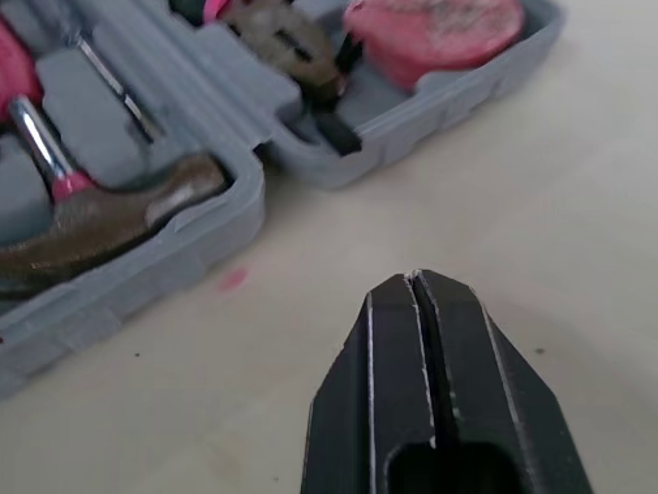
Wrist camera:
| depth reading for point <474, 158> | 17.0 cm |
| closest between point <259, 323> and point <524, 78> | point <259, 323> |
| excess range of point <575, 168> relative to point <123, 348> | 2.3 cm |
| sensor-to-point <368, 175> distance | 16.8 cm |
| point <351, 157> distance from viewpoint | 15.4 cm |
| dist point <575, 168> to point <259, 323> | 11.4 cm |
